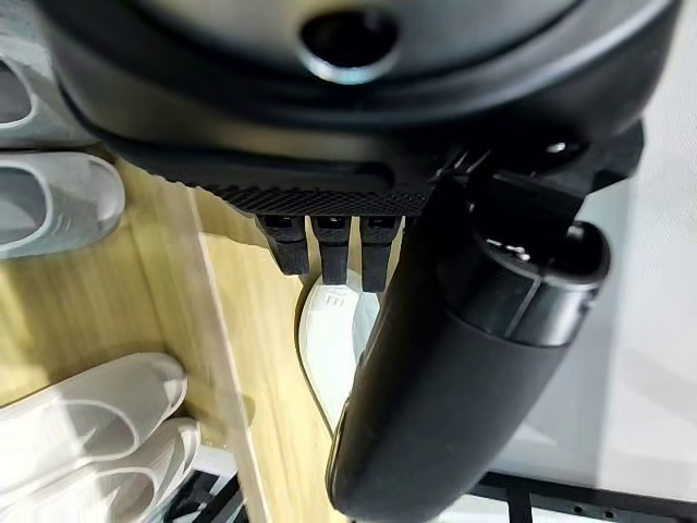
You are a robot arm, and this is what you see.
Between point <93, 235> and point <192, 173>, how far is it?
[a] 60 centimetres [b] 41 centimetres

b

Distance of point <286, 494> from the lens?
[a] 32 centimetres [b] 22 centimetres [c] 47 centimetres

b

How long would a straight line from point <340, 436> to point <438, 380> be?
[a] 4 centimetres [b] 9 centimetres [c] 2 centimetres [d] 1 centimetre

a

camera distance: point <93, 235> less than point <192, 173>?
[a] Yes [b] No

b

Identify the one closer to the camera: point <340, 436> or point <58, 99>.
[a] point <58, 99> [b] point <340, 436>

b

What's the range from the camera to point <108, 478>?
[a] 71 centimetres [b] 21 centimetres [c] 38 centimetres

c

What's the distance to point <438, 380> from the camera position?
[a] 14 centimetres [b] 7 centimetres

b

